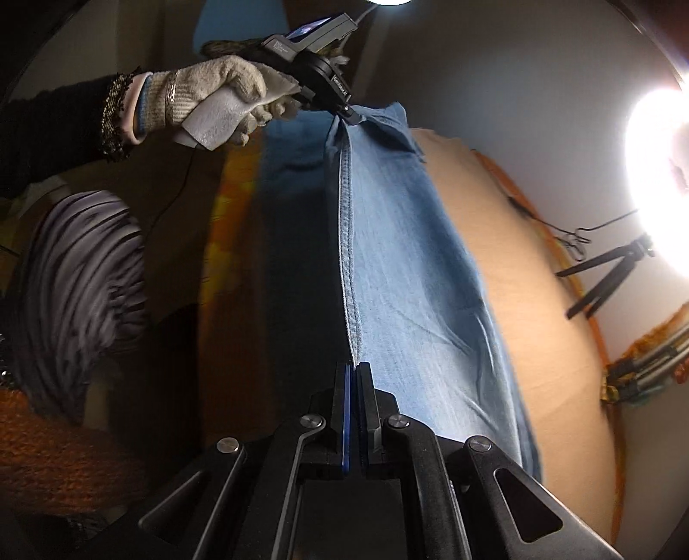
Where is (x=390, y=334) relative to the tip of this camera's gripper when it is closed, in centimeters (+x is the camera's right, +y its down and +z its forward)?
(3.4, -0.8, 6.7)

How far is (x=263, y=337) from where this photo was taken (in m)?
0.20

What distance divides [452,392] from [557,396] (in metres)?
0.20

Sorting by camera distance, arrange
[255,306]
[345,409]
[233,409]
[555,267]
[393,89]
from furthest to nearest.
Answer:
[393,89]
[555,267]
[255,306]
[233,409]
[345,409]

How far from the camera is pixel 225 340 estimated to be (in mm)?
196

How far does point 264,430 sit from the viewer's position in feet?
0.55

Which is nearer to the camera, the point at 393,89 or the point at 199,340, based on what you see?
the point at 199,340

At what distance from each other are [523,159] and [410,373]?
2.088 feet

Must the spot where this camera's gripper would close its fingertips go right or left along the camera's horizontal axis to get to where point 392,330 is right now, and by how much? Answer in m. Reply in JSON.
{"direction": "right", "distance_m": 0.035}

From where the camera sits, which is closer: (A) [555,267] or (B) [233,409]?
(B) [233,409]

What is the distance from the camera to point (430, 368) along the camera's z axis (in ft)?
0.64

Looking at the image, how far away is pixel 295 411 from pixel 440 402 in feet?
0.36

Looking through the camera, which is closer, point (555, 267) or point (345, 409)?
point (345, 409)

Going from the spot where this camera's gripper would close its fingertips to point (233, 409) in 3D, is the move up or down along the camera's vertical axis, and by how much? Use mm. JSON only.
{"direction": "down", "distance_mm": 46}

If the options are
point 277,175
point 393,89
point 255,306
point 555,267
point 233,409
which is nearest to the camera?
point 233,409

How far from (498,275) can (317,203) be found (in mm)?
248

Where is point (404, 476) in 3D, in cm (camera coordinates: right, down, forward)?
(1.7, 5.0, 6.1)

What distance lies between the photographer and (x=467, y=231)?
1.103ft

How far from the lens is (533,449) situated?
184mm

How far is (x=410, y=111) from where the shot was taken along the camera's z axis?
0.88 m

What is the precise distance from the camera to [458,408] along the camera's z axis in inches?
7.28

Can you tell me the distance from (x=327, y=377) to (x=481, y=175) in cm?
51.3

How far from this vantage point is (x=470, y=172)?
454 mm

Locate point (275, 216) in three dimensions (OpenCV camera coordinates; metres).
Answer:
(-0.073, -0.087, 0.267)

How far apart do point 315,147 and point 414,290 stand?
257 mm

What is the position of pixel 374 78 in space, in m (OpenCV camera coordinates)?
(0.166, -1.212, 1.091)

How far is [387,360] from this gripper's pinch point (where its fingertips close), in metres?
0.06
